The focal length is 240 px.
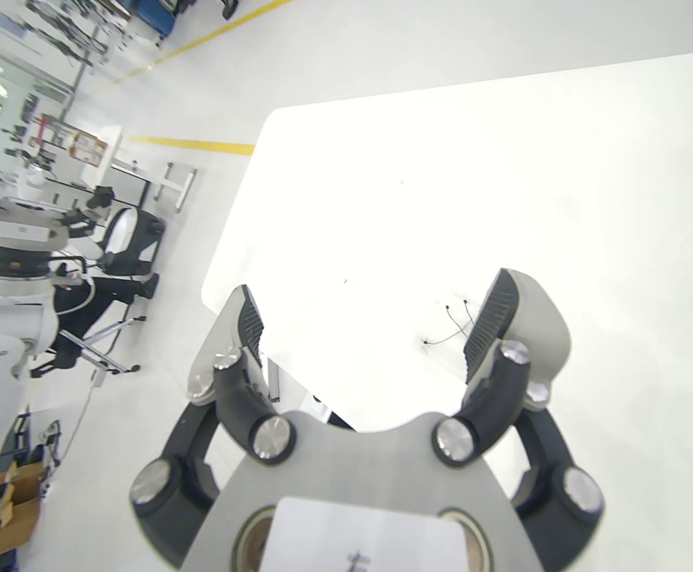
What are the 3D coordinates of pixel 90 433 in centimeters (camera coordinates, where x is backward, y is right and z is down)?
(-253.5, -293.3, 175.7)

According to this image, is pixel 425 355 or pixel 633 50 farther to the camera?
pixel 633 50

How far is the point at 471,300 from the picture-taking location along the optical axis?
334mm

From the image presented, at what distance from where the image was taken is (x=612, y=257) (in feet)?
0.884

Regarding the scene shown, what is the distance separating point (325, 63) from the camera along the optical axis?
1730 mm

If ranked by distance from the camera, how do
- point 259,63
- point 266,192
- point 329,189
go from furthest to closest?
point 259,63 → point 266,192 → point 329,189

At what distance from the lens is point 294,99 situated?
1834 millimetres

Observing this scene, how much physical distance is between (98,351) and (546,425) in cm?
388.8

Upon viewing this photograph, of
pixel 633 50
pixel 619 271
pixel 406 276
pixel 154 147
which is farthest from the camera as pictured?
pixel 154 147

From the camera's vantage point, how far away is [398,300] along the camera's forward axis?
1.280ft

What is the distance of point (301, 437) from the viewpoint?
0.059 m

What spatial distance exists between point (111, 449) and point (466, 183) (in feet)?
11.975

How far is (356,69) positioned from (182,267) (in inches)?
86.31

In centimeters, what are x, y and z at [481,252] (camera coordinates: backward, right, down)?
(-34.0, 16.1, -2.2)

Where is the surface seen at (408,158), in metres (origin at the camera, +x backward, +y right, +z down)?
(-0.430, 0.073, -0.194)

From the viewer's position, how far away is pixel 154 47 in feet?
12.487

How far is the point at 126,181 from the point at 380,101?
3698 mm

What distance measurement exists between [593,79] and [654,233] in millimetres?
210

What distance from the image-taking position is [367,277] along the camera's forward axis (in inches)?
16.87

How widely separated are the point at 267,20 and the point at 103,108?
14.011 feet

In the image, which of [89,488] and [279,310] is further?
[89,488]

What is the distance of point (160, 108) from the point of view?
3.242 meters

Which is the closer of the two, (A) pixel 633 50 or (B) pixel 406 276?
(B) pixel 406 276
